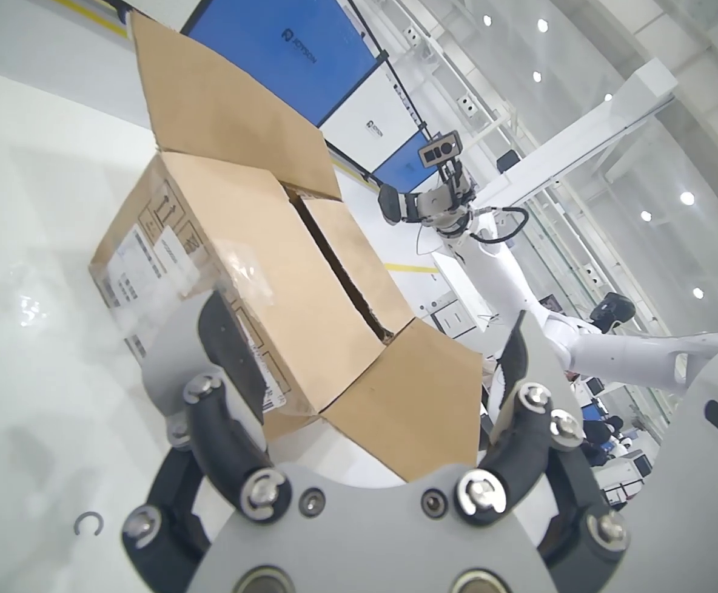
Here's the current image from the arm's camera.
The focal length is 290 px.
sensor-to-pixel (663,54) distance - 313.9 cm.
camera range to pixel (331,562) - 5.1 cm.
closest between pixel (334,15) and pixel (404,129) - Pixel (334,15).
pixel (78,204)/pixel (202,314) farther from lens - Pixel (78,204).
distance between pixel (202,314) and pixel (404,129) - 422.9 cm.
